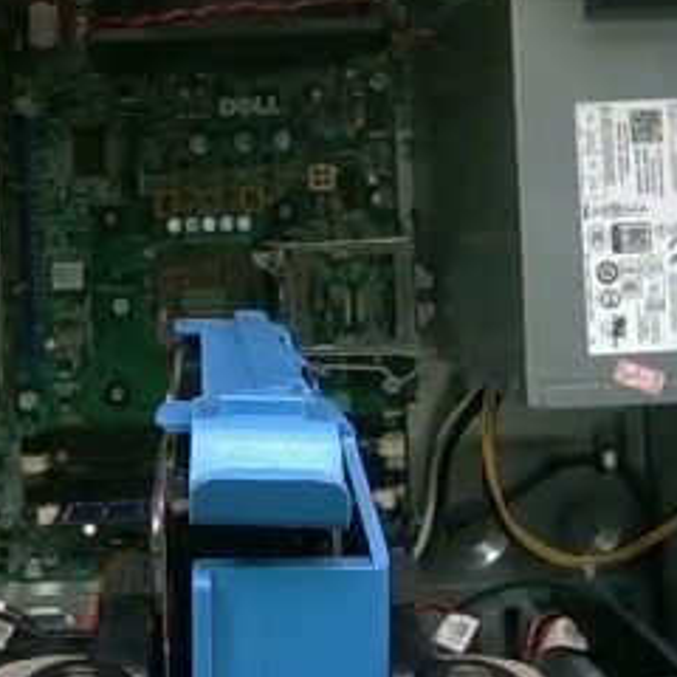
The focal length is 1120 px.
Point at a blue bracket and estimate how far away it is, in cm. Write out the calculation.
Location: (286, 630)
Edge pixels: (192, 572), (389, 555)
Span in pixels = √((389 − 192)² + (572 − 555)²) = 198 px
Real span ≈ 2.2 cm
Distance = focal length × real span ÷ span in pixels = 1120 × 2.2 ÷ 198 = 12.4 cm
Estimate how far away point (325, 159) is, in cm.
48.2
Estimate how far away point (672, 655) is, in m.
0.416
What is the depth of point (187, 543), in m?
0.130
